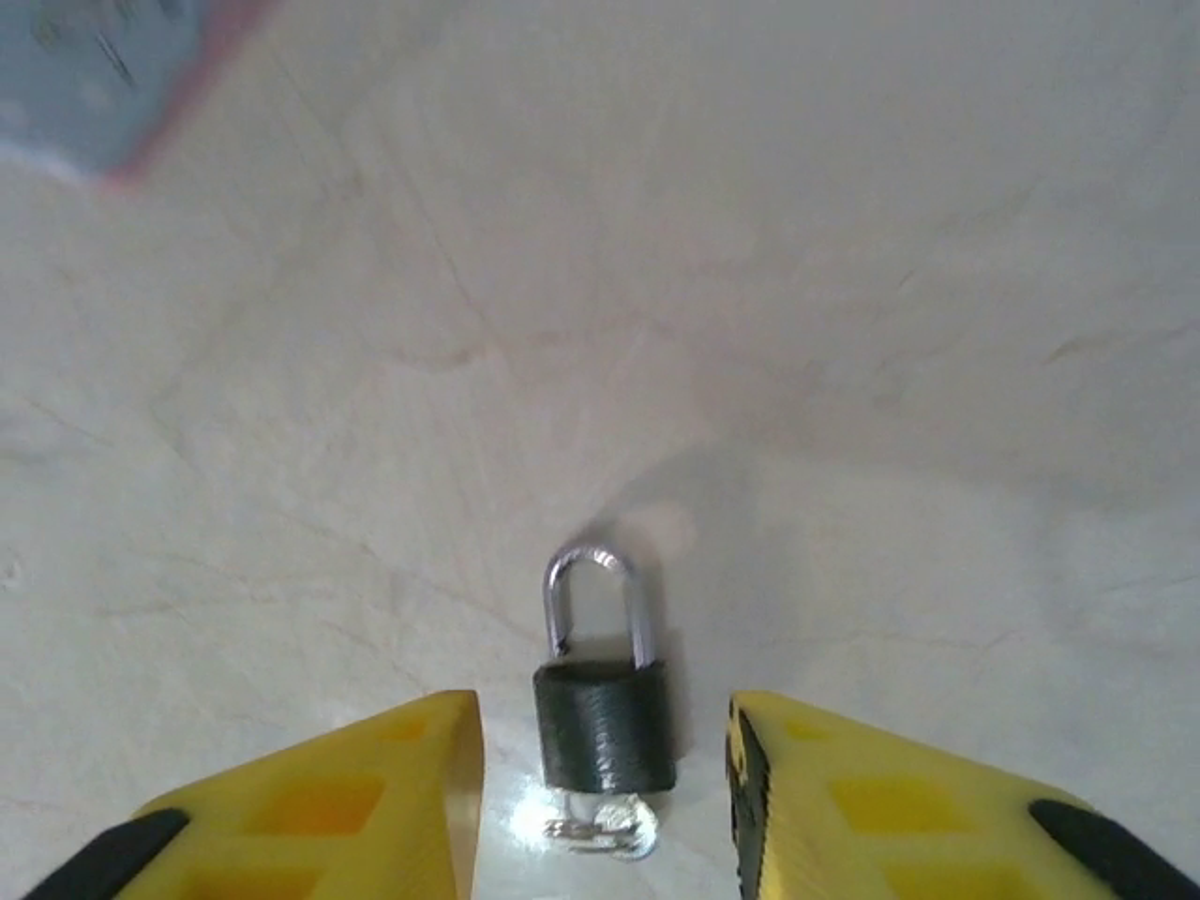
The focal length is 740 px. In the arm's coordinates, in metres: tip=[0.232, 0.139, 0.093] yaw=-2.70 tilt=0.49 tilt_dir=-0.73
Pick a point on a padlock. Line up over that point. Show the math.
Padlock: at (604, 724)
Where the gripper would land: (674, 595)
Offset right in the picture ≈ -0.015 m
Offset up in the picture ≈ -0.027 m
Picture right, in the arm's axes = (cos(yaw), sin(yaw)) = (cos(-2.70), sin(-2.70)) = (-0.904, -0.427)
Picture up, in the arm's axes = (-sin(yaw), cos(yaw)) = (0.427, -0.904)
Move = offset right × picture right + offset up × picture up = -0.015 × (-0.904, -0.427) + (-0.027) × (0.427, -0.904) = (0.002, 0.031) m
Target = tip + move = (0.232, 0.139) + (0.002, 0.031) = (0.234, 0.170) m
Distance to move = √(0.002² + 0.031²) = 0.031 m
Lined up to begin with (within 0.02 m)? 0.031 ≥ 0.02, so no
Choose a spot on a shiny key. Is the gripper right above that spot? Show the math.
Shiny key: at (604, 824)
Where the gripper would land: (674, 595)
Offset right in the picture ≈ -0.018 m
Offset up in the picture ≈ -0.057 m
Picture right, in the arm's axes = (cos(yaw), sin(yaw)) = (cos(-2.70), sin(-2.70)) = (-0.904, -0.427)
Picture up, in the arm's axes = (-sin(yaw), cos(yaw)) = (0.427, -0.904)
Move = offset right × picture right + offset up × picture up = -0.018 × (-0.904, -0.427) + (-0.057) × (0.427, -0.904) = (-0.008, 0.059) m
Target = tip + move = (0.232, 0.139) + (-0.008, 0.059) = (0.224, 0.198) m
Distance to move = √((-0.008)² + 0.059²) = 0.060 m
Lined up (within 0.02 m)? 0.060 ≥ 0.02, so no
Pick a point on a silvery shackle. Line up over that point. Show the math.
Silvery shackle: at (600, 599)
Where the gripper would land: (674, 595)
Offset right in the picture ≈ -0.018 m
Offset up in the picture ≈ -0.001 m
Picture right, in the arm's axes = (cos(yaw), sin(yaw)) = (cos(-2.70), sin(-2.70)) = (-0.904, -0.427)
Picture up, in the arm's axes = (-sin(yaw), cos(yaw)) = (0.427, -0.904)
Move = offset right × picture right + offset up × picture up = -0.018 × (-0.904, -0.427) + (-0.001) × (0.427, -0.904) = (0.016, 0.009) m
Target = tip + move = (0.232, 0.139) + (0.016, 0.009) = (0.248, 0.148) m
Distance to move = √(0.016² + 0.009²) = 0.018 m
Lined up to begin with (within 0.02 m)? 0.018 < 0.02, so yes
